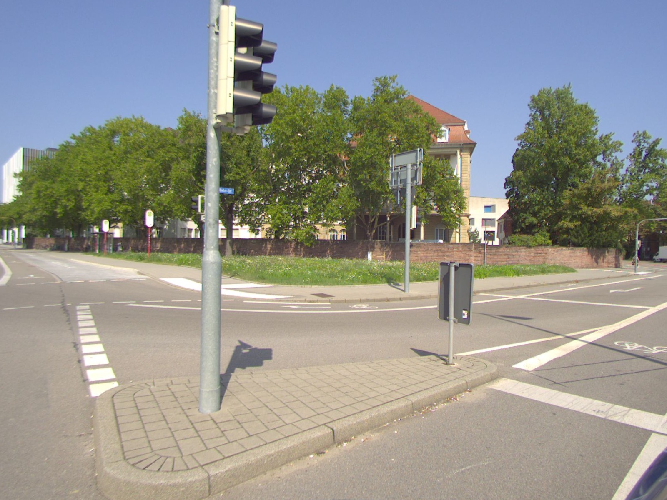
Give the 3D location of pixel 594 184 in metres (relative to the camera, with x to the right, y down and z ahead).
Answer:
(29.03, -7.00, 45.11)

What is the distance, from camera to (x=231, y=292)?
1351 cm

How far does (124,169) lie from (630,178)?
190ft

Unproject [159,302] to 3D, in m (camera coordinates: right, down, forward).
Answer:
(-4.43, 1.29, 10.65)

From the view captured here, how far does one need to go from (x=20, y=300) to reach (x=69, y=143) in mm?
66578

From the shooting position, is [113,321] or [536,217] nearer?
[113,321]

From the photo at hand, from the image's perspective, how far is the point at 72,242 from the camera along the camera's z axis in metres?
68.7

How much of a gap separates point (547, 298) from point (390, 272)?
24.5 feet

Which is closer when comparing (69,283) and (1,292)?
(1,292)

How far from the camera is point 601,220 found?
151ft

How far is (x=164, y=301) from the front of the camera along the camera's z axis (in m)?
10.9

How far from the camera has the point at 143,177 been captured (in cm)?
5275

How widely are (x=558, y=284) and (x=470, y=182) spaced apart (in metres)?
35.9

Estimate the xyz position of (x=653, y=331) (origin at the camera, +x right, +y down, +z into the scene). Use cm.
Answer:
(626, 153, 795)

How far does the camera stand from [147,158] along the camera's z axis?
4749 centimetres

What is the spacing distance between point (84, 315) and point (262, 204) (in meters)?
40.5

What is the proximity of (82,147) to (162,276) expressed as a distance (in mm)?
44584

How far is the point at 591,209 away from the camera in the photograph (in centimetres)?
4460

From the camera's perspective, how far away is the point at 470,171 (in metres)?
54.8

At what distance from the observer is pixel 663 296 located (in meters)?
15.2

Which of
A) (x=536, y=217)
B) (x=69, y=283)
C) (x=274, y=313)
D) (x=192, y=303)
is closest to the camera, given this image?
(x=274, y=313)

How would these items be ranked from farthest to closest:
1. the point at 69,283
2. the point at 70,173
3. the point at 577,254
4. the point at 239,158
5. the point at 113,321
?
the point at 70,173
the point at 577,254
the point at 239,158
the point at 69,283
the point at 113,321

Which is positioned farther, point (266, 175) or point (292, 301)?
point (266, 175)
